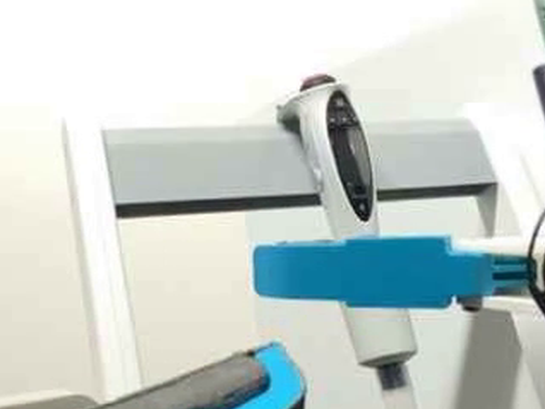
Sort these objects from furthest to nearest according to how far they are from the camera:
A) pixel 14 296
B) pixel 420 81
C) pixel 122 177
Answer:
pixel 14 296 > pixel 420 81 > pixel 122 177

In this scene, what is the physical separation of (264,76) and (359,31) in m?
0.15

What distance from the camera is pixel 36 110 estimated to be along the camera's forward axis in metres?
0.92

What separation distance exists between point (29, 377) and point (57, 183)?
0.24 meters

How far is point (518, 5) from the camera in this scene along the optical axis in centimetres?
55.7

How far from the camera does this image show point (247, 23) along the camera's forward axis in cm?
106.0

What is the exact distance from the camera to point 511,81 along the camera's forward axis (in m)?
0.56

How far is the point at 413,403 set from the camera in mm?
400

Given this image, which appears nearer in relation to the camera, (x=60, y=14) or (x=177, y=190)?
(x=177, y=190)

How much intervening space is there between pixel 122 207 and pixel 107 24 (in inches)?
24.70

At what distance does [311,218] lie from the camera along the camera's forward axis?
69.9cm

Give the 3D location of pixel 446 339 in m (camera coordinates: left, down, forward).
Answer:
(-0.131, 0.103, 0.579)

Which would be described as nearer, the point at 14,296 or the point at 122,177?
the point at 122,177

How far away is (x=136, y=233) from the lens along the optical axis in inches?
37.28

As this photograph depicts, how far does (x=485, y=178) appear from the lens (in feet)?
1.71

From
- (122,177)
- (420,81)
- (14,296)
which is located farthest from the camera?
(14,296)

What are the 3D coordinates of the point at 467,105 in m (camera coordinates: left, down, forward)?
(-0.138, -0.070, 0.567)

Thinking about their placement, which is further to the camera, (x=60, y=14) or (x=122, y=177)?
(x=60, y=14)

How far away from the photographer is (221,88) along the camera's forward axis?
40.27 inches

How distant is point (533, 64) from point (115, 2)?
24.08 inches

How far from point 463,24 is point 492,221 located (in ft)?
0.53

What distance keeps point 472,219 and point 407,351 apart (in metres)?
0.18

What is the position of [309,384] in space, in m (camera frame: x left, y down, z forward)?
(-0.034, 0.166, 0.688)
